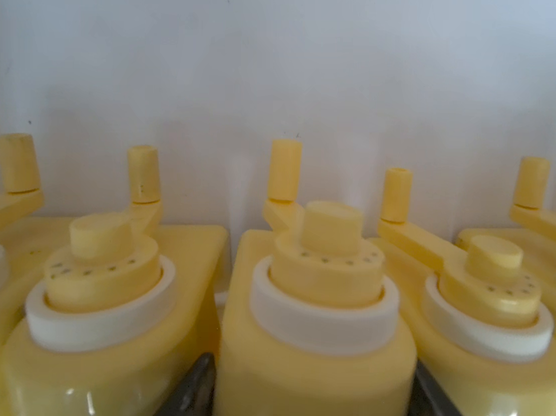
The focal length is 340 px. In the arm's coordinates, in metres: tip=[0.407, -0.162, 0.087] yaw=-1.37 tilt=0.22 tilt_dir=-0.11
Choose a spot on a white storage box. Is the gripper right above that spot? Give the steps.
White storage box: pixel (256, 48)
Going straight down, the gripper lands at: (301, 252)
Gap right in the picture ≈ -0.017 m
Gap up in the picture ≈ 0.088 m
Picture right, in the arm's axes = (cos(yaw), sin(yaw)) = (cos(-1.37), sin(-1.37)) = (0.199, -0.980)
Picture up, in the arm's axes = (-sin(yaw), cos(yaw)) = (0.980, 0.199)
Move = gap right · picture right + gap up · picture up = -0.017 · (0.199, -0.980) + 0.088 · (0.980, 0.199) = (0.083, 0.034) m
New position = tip + move = (0.407, -0.162) + (0.083, 0.034) = (0.490, -0.128) m
Distance to move = √(0.083² + 0.034²) = 0.090 m
Lined up (within 0.02 m)? 0.090 ≥ 0.02, so no
